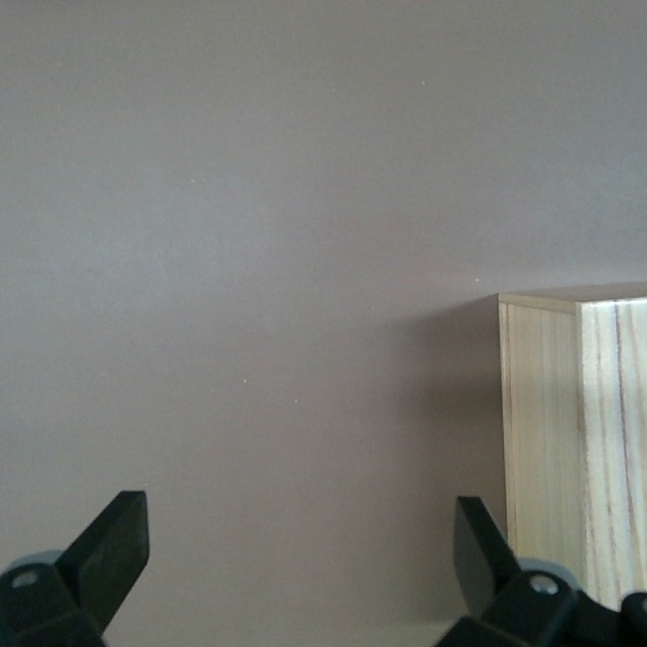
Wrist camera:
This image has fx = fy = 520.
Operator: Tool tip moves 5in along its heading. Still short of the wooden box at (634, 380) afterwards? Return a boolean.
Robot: true
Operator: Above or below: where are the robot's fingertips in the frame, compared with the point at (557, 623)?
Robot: The robot's fingertips appear above the point at (557, 623) in the frame.
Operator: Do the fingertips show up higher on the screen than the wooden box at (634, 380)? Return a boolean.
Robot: False.
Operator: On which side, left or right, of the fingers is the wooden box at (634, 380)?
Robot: The answer is right.
